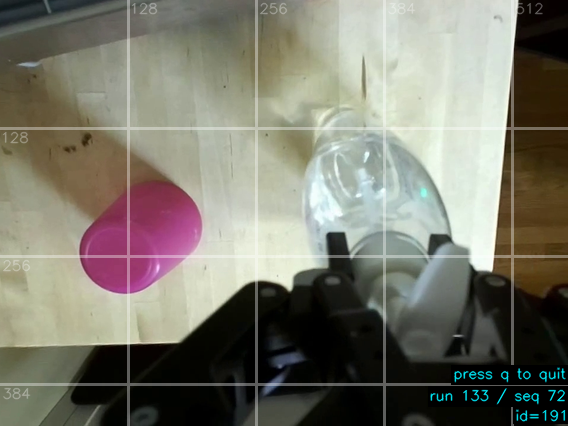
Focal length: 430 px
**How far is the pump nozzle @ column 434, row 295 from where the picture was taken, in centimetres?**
12.4cm

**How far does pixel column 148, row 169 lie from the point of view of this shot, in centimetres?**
37.5cm

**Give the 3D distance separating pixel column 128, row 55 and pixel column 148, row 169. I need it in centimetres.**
9.1cm

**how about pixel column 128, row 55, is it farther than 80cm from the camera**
No

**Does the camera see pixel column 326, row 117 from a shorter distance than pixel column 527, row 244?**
Yes

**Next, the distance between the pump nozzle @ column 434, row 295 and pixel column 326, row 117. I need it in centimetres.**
25.4cm

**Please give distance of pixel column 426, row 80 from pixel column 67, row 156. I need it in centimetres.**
30.3cm

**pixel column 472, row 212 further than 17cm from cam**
Yes

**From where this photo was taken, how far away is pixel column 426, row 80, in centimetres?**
34.6cm

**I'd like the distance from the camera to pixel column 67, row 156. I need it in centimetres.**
37.3cm

